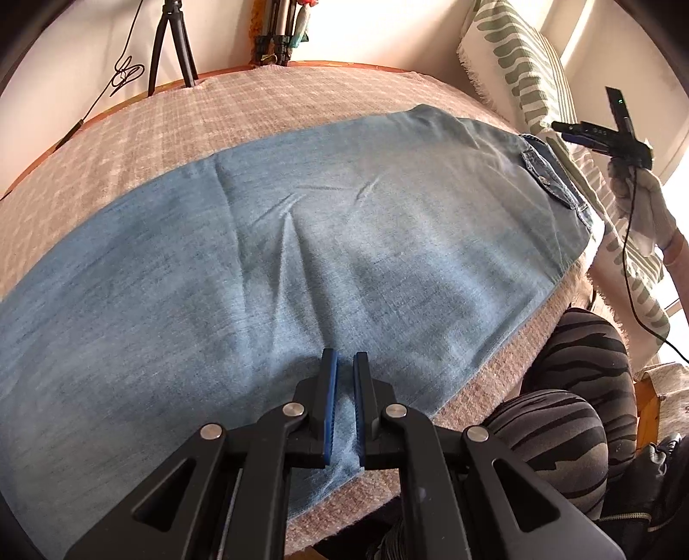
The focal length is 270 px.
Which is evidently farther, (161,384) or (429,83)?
(429,83)

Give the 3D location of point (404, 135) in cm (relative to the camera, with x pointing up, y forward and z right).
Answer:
(16.3, 23.7, 6.4)

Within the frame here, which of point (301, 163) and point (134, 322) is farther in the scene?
point (301, 163)

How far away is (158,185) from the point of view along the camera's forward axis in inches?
5.97

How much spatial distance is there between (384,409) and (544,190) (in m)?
0.350

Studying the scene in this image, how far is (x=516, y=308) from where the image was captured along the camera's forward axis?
160 mm

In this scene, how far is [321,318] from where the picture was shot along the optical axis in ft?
0.421

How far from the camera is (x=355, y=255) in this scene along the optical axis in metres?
0.149

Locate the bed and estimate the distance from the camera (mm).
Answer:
[302, 99], 257 mm

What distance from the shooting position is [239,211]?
5.90 inches

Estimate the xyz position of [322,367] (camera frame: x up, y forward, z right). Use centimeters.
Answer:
(-3.0, 10.1, -0.8)

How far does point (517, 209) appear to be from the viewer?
21.4cm

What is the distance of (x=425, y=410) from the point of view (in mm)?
118

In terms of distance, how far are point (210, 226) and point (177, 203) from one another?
0.039 metres

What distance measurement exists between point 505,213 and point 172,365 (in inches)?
10.99

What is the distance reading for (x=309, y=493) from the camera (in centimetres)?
9.0

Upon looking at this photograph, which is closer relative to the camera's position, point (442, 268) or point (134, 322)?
point (134, 322)

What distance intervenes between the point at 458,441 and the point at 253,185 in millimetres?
181

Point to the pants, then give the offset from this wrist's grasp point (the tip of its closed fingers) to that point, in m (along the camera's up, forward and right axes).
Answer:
(302,241), offset (0.063, 0.016, -0.023)
